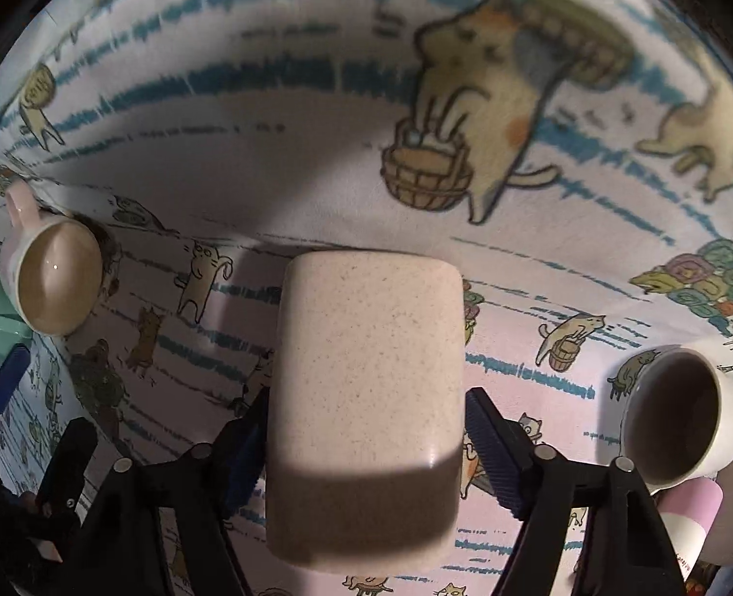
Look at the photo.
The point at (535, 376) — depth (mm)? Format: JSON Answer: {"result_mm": 139}
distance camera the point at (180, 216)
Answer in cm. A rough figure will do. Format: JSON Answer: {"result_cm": 11}
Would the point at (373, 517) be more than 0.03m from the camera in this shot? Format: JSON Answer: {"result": true}
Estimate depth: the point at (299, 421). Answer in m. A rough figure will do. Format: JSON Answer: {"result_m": 0.08}
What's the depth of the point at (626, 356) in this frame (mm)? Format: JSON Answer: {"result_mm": 124}
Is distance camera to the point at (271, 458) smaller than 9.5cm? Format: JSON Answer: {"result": true}
